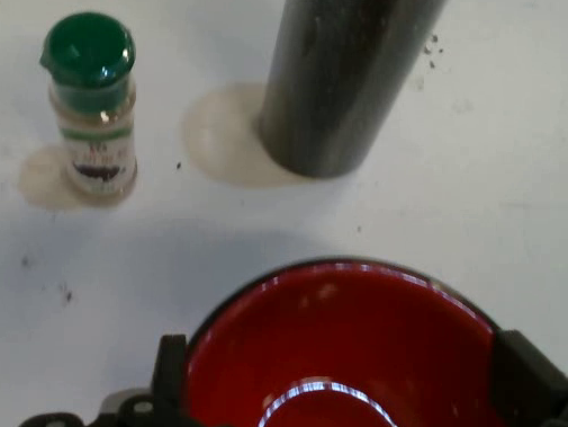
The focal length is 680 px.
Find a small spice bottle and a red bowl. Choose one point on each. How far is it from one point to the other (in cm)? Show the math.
Small spice bottle: pixel (91, 113), depth ~ 29.2 cm
Red bowl: pixel (354, 317), depth ~ 30.6 cm
Gap in the image plane ~ 14.6 cm
Depth gap = 30.6 - 29.2 = 1.4 cm
Distance = sqrt(gap in the image plane**2 + depth gap**2) = sqrt(14.6**2 + 1.4**2) = 14.7 cm
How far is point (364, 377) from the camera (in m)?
0.32
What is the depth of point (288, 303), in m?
0.30
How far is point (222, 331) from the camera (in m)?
0.28
